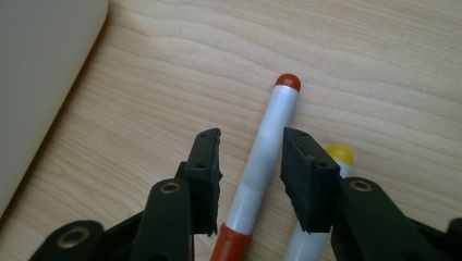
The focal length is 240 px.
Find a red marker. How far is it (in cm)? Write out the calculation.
Position in the image: (262, 158)
Edges: (245, 165), (271, 173)
Size in the image = sqrt((271 - 245)^2 + (173 - 165)^2) = 27 px
True size: about 1.5 cm
Depth = focal length * true size / size in the image = 240 * 1.5 / 27 = 13.3 cm
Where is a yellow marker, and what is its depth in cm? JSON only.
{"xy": [339, 153], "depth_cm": 12.0}
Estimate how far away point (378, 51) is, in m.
0.14
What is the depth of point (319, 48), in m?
0.15
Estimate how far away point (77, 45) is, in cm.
14.5
